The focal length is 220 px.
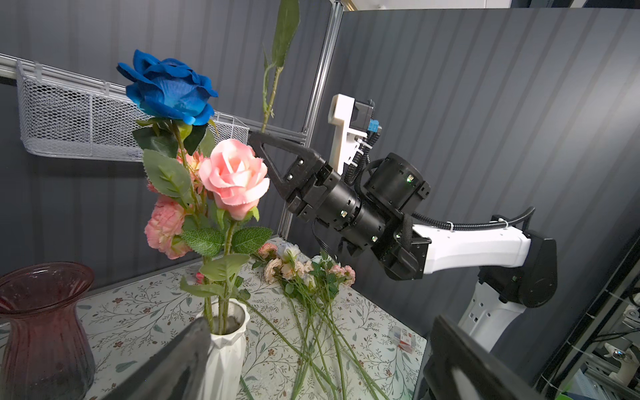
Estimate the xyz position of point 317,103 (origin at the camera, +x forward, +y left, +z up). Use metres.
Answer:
(0.958, 0.013, 0.387)

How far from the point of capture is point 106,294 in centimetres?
55.8

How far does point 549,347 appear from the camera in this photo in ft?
2.049

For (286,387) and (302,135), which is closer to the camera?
(286,387)

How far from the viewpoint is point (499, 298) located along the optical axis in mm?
383

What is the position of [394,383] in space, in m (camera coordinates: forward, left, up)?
(0.568, -0.187, -0.435)

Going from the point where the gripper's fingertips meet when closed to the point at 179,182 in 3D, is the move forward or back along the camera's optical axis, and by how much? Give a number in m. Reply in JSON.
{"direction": "forward", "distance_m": 0.131}

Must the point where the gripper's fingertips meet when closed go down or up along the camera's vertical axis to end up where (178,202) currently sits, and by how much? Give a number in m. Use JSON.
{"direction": "up", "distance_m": 0.049}

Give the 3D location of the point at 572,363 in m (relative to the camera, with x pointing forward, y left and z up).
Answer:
(0.578, -0.654, -0.394)

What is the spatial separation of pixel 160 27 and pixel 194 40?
0.241 feet

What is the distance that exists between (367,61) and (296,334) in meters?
0.888

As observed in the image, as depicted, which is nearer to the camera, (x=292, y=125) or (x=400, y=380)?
(x=400, y=380)

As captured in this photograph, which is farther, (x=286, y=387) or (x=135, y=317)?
(x=135, y=317)

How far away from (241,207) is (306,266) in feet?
2.217

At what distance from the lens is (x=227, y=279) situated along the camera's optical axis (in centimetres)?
22.9

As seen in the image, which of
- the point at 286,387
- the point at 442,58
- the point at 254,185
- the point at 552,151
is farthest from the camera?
the point at 442,58

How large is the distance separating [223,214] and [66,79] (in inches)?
18.89

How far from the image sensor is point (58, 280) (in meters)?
0.346

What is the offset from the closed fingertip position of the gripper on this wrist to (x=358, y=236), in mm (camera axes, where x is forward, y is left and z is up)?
(201, -51, 7)

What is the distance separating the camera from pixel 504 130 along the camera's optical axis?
24.76 inches

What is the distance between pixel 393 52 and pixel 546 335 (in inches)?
36.57

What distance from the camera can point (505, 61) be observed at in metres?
0.614

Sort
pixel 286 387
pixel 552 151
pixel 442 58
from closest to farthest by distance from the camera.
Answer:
pixel 286 387
pixel 552 151
pixel 442 58

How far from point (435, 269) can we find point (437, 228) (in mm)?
60

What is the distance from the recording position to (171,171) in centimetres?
22.0

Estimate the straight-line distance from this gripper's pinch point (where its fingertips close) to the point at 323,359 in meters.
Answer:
0.582

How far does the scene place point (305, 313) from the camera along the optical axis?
0.693m
